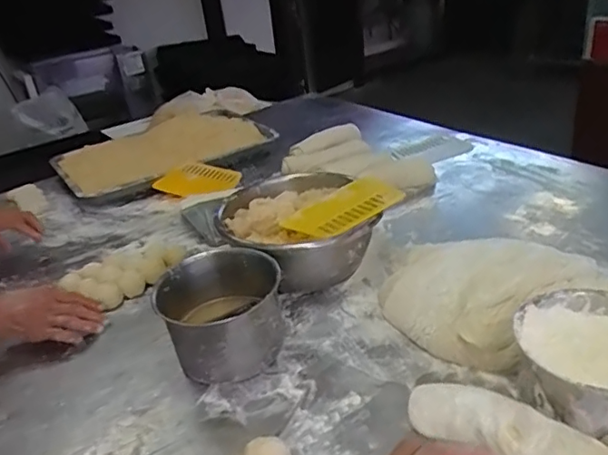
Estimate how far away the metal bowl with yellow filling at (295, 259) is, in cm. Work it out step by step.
Edge pixels: (214, 217), (381, 217)
Real size: about 25.9 cm
Apparent size = 381 - 214 = 167 px
Focal length: about 570 px
Distance = focal length * real size / apparent size = 570 * 25.9 / 167 = 88.4 cm
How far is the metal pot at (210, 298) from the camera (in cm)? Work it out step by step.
Edge pixels: (217, 248), (217, 383)
Real size: about 17.2 cm
Apparent size = 383 - 248 = 135 px
Distance = focal length * real size / apparent size = 570 * 17.2 / 135 = 72.6 cm
